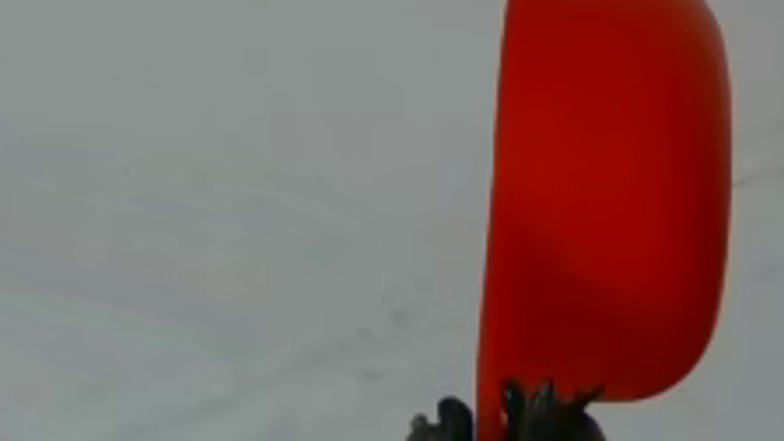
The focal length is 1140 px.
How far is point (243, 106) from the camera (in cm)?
35.0
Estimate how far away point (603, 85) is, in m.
0.11
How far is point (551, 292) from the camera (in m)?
0.10
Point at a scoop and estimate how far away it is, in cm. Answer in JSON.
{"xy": [607, 229], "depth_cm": 10.5}
